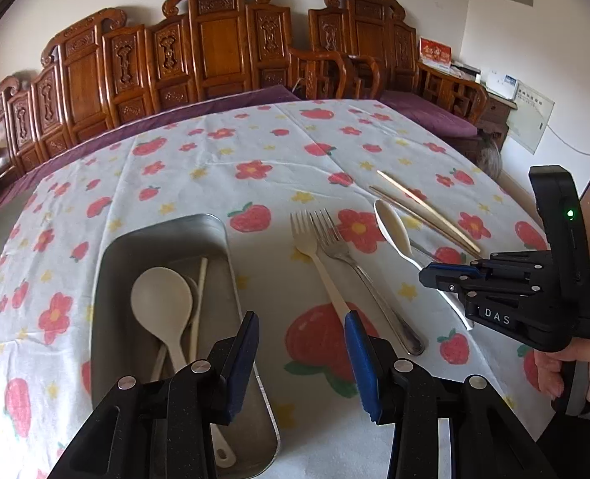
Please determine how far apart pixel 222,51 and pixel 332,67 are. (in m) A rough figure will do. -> 0.55m.
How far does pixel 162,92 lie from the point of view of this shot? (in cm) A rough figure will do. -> 94cm.
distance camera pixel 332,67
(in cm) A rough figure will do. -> 79cm.
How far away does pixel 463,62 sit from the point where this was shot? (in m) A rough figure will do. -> 1.24m.
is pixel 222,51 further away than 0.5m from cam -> Yes.
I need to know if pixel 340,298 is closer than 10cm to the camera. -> No.
